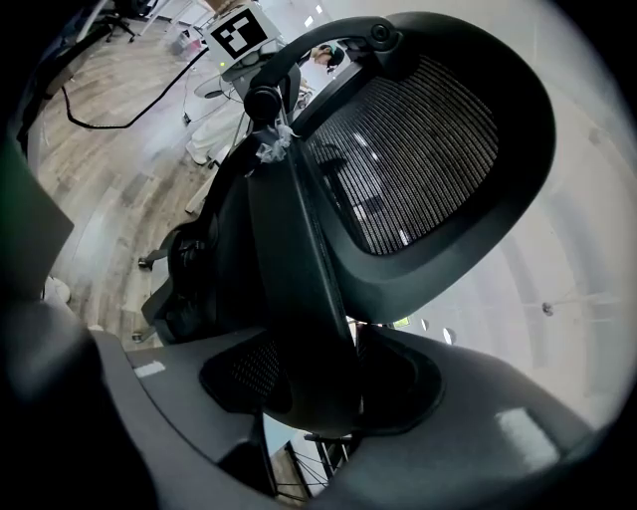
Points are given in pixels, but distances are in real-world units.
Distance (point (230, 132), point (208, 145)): 23.2 centimeters
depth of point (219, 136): 100.3 centimeters
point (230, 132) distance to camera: 103.5 centimeters
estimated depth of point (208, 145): 100.8 centimeters
